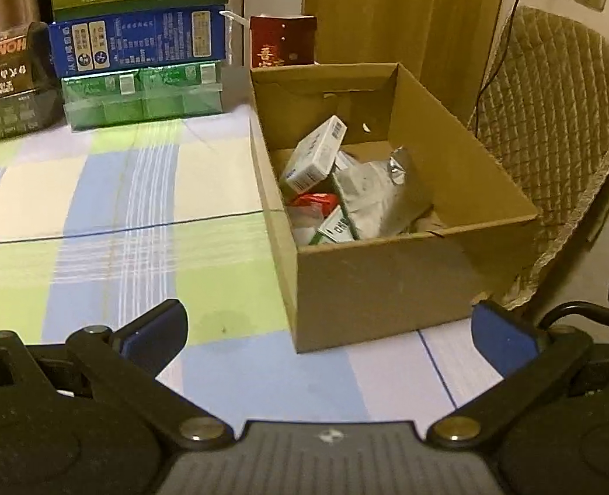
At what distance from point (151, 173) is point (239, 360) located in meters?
0.317

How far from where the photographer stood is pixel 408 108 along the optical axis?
21.78 inches

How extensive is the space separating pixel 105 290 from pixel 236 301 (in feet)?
0.470

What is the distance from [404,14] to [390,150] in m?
0.434

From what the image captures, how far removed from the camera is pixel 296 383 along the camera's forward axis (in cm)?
36.6

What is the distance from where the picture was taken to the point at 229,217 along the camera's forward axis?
1.703ft

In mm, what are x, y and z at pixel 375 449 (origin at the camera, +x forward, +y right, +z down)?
(59, 10, 30)

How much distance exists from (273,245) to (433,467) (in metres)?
0.388

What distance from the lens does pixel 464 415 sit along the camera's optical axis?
6.5 cm

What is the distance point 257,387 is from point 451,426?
319mm

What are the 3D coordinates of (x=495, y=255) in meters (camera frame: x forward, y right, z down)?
(0.348, 0.163, 0.009)

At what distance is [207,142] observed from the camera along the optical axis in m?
0.630

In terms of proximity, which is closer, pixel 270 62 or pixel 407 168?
pixel 407 168

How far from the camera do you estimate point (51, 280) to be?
1.405 ft

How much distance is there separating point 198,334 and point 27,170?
412 millimetres

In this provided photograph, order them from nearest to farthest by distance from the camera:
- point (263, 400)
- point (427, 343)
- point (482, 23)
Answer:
point (263, 400) → point (427, 343) → point (482, 23)

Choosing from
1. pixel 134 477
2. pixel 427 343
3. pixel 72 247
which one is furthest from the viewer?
pixel 72 247

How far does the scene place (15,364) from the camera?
7.4 cm

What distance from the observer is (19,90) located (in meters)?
0.563

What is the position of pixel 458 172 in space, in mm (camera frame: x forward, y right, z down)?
(458, 171, -81)

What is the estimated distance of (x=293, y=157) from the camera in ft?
1.824

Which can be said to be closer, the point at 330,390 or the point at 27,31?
the point at 330,390

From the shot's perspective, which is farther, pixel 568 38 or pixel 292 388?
pixel 568 38
